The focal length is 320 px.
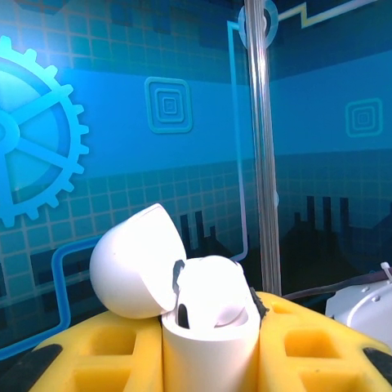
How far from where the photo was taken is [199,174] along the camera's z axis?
741 millimetres

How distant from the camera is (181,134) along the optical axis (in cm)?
70.4

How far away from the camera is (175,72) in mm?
687

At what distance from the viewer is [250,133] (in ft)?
2.781

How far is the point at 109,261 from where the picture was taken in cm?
6.4

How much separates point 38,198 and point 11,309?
177 mm

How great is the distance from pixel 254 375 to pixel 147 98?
2.094ft

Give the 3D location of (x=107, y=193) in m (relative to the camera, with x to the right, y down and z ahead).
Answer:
(-0.165, -0.004, 0.601)

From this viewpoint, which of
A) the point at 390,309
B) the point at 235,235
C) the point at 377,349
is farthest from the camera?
the point at 235,235

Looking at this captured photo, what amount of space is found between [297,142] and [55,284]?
61.6cm

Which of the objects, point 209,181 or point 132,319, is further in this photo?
point 209,181

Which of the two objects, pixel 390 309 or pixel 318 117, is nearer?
pixel 390 309

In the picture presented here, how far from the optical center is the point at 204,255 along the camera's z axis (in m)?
0.759

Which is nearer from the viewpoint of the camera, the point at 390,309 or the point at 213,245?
the point at 390,309

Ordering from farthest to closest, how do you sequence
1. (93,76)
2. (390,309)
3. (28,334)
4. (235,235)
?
(235,235), (93,76), (28,334), (390,309)

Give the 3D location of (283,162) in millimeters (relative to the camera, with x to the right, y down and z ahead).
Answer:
(230, -89, 825)

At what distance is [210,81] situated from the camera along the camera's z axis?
0.750m

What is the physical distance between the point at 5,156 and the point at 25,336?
290mm

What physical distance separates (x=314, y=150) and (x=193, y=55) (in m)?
0.360

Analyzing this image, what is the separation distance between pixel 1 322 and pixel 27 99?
351 mm

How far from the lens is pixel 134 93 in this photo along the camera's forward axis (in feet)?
2.064

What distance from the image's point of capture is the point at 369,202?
674 mm

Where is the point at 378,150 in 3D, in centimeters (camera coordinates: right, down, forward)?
(37.8, -9.6, 64.2)
